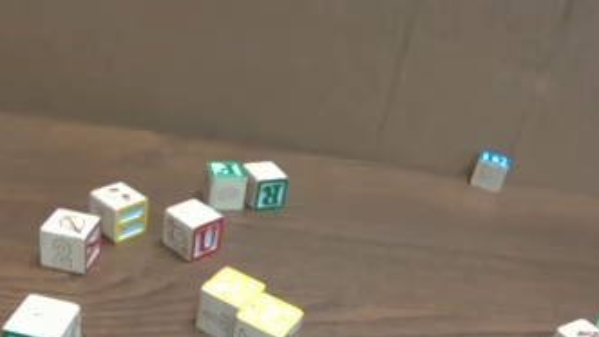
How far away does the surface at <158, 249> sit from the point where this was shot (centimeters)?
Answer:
Maybe 41.8 cm.
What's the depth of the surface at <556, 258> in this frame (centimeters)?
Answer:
Approximately 52.3 cm.
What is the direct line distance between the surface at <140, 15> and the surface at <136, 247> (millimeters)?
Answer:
Best guess: 256 mm.
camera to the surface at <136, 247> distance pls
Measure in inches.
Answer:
The camera is 16.3 in from the surface at <136, 247>.
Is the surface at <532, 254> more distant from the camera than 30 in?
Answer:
no
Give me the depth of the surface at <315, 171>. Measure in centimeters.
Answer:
Roughly 59.5 cm from the viewpoint.
